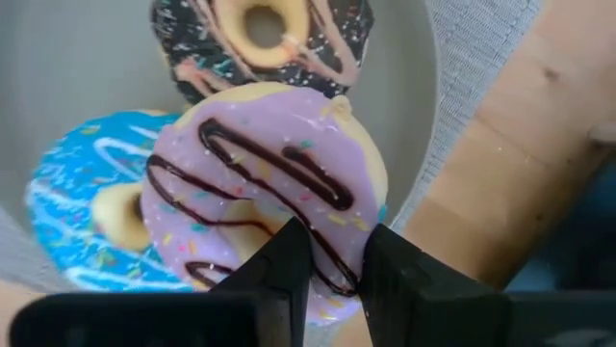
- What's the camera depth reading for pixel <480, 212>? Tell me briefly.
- About 165 millimetres.
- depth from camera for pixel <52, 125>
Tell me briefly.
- 139 millimetres from the camera.
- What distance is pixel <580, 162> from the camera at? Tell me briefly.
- Approximately 157 millimetres.
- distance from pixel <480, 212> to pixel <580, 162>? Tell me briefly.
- Roughly 55 millimetres in a straight line.
